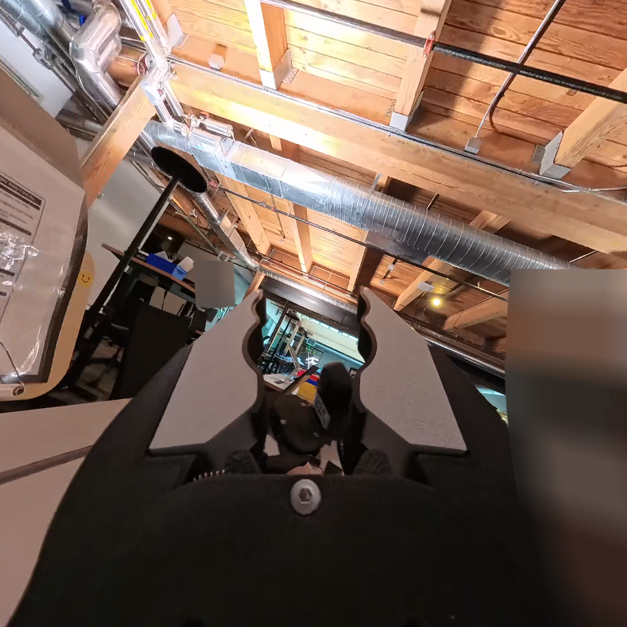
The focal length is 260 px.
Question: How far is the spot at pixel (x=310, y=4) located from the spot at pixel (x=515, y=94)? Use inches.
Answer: 66 in.

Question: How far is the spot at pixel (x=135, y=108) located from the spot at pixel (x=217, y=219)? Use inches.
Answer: 93 in.

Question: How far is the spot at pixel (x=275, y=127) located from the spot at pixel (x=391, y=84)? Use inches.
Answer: 42 in.

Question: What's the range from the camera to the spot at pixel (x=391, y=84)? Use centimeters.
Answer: 225 cm.

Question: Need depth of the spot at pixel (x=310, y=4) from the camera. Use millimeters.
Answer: 1980 mm.

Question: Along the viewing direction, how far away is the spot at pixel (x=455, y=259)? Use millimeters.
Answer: 2621 mm.

